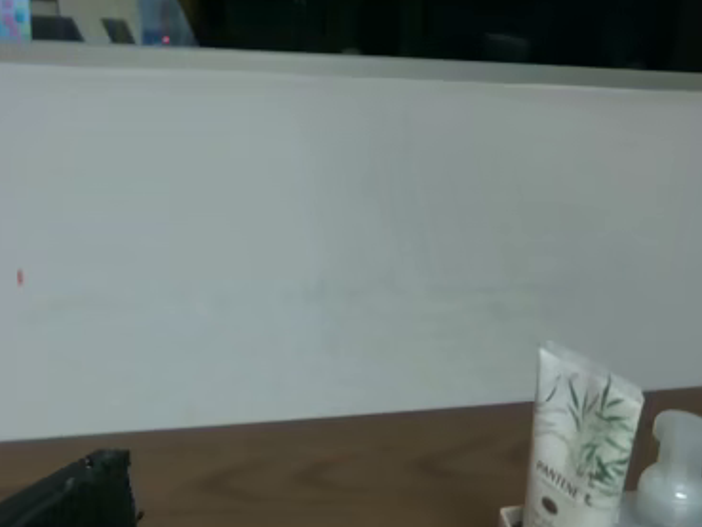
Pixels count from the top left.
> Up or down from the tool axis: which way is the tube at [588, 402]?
Shift down.
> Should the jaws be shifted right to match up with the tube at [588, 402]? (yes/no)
yes
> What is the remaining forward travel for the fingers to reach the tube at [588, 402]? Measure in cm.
I'd say 19.5 cm.
